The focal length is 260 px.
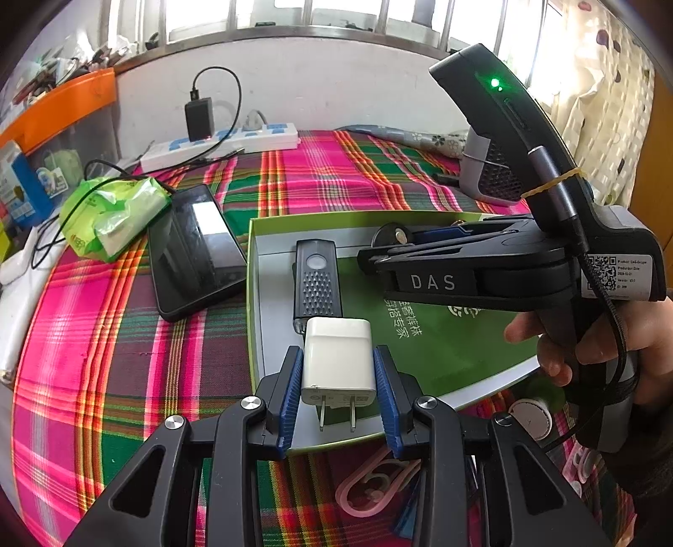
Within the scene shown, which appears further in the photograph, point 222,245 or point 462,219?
point 462,219

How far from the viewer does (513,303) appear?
0.067m

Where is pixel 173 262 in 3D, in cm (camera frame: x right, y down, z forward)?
(-12.3, -1.8, 17.0)

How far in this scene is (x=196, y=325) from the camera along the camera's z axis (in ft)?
0.489

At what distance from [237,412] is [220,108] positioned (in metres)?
0.508

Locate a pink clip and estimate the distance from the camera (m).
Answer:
(379, 484), 0.093 m

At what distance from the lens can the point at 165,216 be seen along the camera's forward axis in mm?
204

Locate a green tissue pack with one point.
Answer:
(114,211)

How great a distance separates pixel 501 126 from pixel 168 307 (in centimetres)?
19.7

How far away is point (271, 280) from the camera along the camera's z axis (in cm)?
17.7

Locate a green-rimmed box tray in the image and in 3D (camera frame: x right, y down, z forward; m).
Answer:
(251, 295), at (-0.045, 0.005, 0.134)

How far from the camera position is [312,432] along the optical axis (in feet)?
0.377

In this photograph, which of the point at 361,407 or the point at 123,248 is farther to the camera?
the point at 123,248

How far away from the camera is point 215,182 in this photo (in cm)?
26.7

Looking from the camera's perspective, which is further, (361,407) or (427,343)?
(427,343)

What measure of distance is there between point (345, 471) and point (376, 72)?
1.838ft

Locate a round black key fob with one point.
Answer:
[393, 236]

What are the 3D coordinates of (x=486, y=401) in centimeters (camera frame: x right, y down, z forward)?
(9.5, 7.2, 13.2)

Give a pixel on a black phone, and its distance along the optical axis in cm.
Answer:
(198, 248), 18.0 cm

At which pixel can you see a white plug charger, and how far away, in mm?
(337, 362), 108 mm

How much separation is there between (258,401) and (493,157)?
338 mm

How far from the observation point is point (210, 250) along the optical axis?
180mm

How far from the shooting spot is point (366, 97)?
0.398m
